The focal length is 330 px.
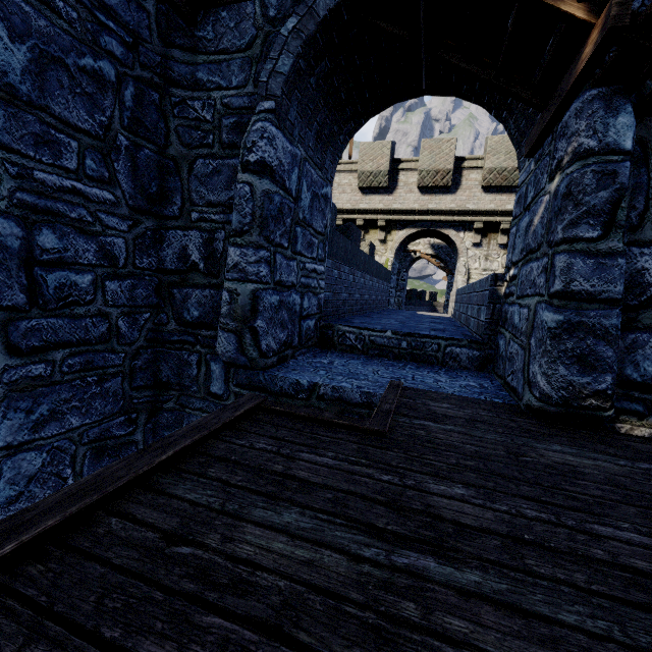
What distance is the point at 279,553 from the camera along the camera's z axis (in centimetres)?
124

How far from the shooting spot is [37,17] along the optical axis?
2742mm

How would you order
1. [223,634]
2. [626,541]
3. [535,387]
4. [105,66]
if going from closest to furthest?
[223,634] < [626,541] < [535,387] < [105,66]

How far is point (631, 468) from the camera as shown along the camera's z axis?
7.20 feet

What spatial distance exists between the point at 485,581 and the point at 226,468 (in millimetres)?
1276

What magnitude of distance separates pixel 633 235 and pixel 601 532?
2.47 metres

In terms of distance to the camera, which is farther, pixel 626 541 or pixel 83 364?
pixel 83 364

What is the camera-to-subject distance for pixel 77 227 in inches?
128

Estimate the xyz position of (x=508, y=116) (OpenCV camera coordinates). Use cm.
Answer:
(249, -285, 444)

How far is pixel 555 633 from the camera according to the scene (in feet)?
3.36

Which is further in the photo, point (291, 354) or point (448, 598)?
point (291, 354)

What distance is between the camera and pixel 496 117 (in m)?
4.70

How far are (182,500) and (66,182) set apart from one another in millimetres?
3245

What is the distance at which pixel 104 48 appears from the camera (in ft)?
10.8

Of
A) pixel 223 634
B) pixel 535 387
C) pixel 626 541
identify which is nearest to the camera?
pixel 223 634

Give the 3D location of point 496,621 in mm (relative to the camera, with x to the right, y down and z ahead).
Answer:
(546, 947, 1043)

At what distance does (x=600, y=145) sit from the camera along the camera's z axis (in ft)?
8.41

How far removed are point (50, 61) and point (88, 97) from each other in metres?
0.35

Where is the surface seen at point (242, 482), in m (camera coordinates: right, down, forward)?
(-0.42, 0.80, 1.66)

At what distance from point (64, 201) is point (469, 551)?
4127 millimetres

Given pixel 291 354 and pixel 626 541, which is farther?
pixel 291 354

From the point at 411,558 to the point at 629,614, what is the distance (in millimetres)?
723

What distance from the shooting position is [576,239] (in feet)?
8.77
